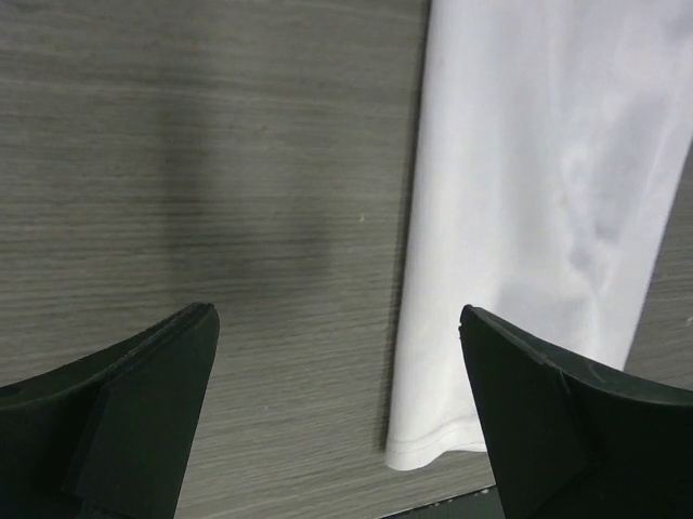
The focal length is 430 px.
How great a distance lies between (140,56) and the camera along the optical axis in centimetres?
15.7

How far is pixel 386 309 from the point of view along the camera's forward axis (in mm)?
218

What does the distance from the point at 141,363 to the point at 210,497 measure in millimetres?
144

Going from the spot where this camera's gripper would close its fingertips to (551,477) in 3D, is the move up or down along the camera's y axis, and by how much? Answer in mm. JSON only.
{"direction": "down", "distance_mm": 25}

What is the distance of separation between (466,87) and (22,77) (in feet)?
0.603

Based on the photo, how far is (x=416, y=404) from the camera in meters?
0.234

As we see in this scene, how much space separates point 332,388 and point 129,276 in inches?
4.31

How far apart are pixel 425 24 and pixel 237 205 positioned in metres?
0.121

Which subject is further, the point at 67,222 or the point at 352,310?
the point at 352,310

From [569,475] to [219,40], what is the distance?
179 mm

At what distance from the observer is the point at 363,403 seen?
224 mm

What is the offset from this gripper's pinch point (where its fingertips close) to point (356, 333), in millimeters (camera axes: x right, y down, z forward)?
(8, 18, 65)

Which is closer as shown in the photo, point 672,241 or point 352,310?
point 352,310

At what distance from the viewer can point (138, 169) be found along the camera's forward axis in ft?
0.539

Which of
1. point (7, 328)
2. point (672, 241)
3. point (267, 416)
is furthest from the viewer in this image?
point (672, 241)

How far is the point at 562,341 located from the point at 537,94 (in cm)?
15.2

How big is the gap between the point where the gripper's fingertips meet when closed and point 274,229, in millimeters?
59

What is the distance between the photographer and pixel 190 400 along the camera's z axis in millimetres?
122

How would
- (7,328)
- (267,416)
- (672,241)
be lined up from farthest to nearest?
(672,241)
(267,416)
(7,328)

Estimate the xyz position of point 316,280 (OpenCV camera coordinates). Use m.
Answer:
(-0.015, 0.009, 0.201)

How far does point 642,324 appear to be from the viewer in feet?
0.976

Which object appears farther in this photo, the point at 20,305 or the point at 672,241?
the point at 672,241

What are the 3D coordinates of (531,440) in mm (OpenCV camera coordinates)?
(41, 40, 94)

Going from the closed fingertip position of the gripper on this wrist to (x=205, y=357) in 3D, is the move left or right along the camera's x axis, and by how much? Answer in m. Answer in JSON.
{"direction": "left", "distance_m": 0.042}

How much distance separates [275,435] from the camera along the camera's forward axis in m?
0.209

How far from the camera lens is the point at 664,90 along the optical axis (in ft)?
0.853

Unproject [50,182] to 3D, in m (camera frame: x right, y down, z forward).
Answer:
(-0.109, -0.029, 0.155)
